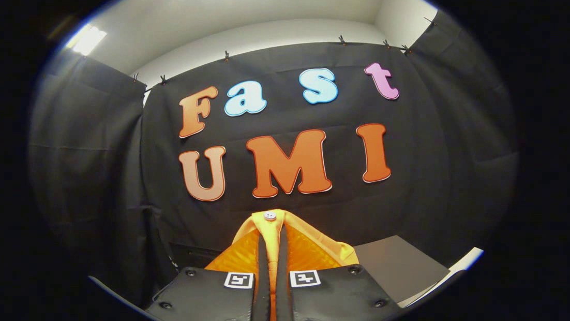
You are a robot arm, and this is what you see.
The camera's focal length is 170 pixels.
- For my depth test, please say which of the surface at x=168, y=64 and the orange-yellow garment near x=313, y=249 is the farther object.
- the surface at x=168, y=64
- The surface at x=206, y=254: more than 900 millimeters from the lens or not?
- no
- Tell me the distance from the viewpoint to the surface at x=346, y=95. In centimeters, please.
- 74.3 centimeters
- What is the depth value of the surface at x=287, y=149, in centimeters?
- 77.4 centimeters
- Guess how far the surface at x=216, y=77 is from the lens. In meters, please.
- 0.875 meters
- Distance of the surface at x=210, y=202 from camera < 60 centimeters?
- no
